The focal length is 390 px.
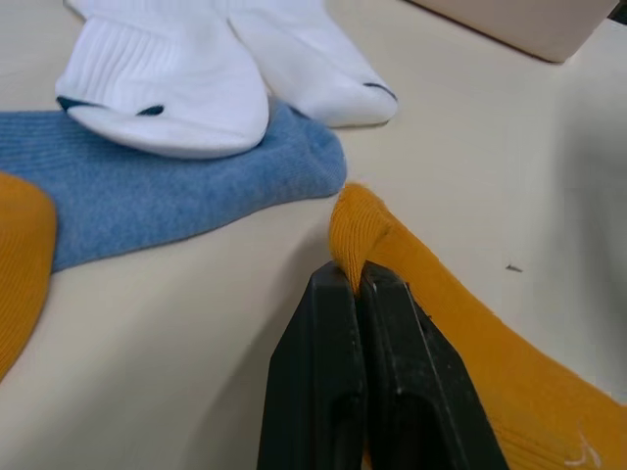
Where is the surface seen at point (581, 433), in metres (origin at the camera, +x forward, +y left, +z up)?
(0.105, -0.073, -0.055)

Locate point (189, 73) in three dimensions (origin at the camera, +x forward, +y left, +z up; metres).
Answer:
(0.172, 0.056, 0.072)

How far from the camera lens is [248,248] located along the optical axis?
0.133m

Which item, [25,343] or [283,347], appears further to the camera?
[25,343]

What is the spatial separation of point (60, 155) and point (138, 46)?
0.076m

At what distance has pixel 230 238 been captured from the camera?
134mm

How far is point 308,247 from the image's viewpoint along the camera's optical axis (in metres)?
0.139

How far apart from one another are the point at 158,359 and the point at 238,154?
0.258 ft

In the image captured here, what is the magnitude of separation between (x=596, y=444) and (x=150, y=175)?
156 millimetres

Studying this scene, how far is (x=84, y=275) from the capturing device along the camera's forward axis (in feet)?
0.374

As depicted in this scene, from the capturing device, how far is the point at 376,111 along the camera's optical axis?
0.199 meters

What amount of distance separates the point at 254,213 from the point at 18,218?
71mm

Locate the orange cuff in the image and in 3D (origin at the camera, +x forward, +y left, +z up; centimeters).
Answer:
[358,220], at (11.2, -1.3, 0.4)

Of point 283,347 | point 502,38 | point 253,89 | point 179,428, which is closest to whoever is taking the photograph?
point 283,347

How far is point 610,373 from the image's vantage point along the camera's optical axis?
0.127 meters

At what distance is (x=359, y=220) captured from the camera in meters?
0.113

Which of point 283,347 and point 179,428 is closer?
point 283,347

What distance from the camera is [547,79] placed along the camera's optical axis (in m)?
0.293
